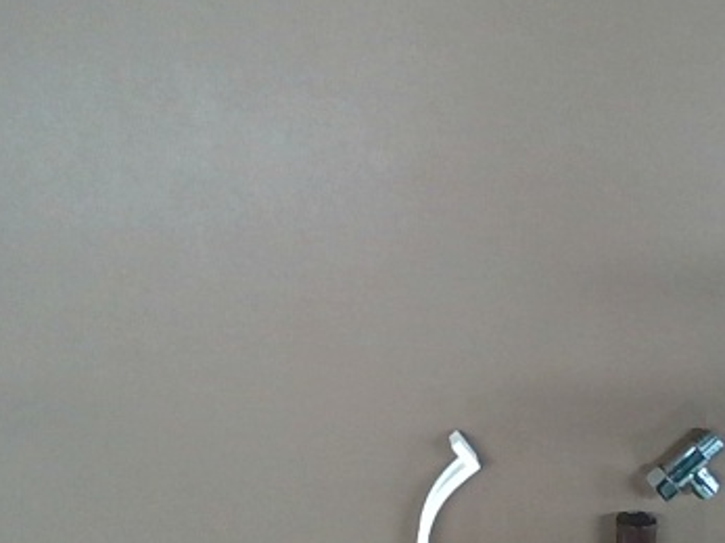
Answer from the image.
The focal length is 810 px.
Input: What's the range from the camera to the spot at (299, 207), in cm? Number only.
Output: 58.4
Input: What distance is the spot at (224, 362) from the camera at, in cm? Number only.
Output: 60.0
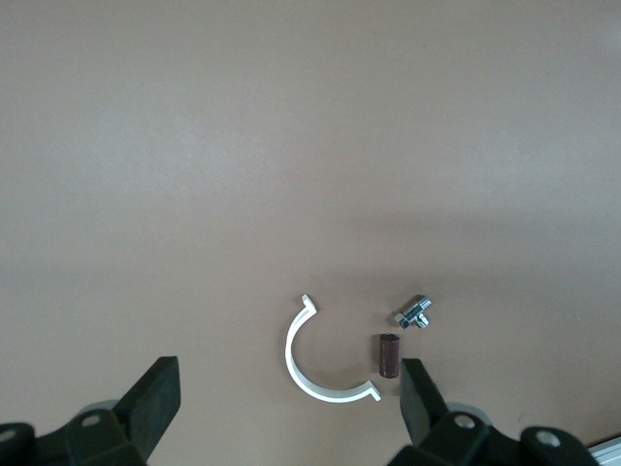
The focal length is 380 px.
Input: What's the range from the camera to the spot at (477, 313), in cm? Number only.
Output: 58.8
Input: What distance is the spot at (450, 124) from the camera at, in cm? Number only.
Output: 54.9
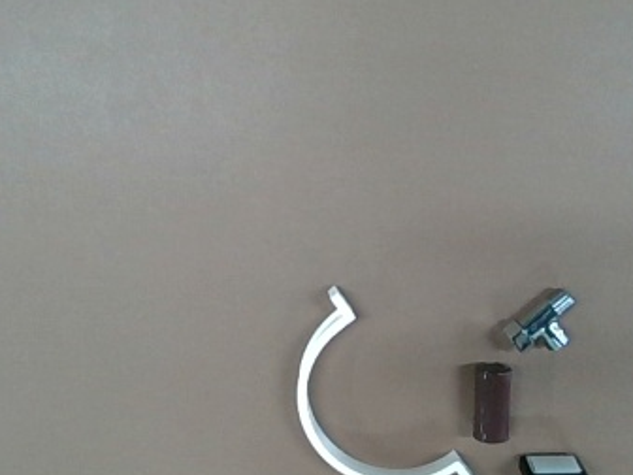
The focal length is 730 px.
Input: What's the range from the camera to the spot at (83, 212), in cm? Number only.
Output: 58.9
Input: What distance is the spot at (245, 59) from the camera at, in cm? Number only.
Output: 57.1
